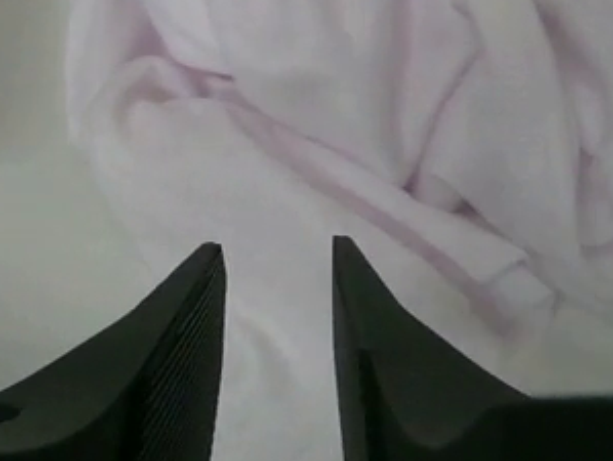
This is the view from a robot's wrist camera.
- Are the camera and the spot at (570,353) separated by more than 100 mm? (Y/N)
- Y.
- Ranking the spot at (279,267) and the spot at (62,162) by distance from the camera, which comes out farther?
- The spot at (62,162) is further.
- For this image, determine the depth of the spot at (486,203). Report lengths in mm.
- Roughly 217 mm from the viewpoint.
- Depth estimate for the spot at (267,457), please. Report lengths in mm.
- Estimated at 279 mm.
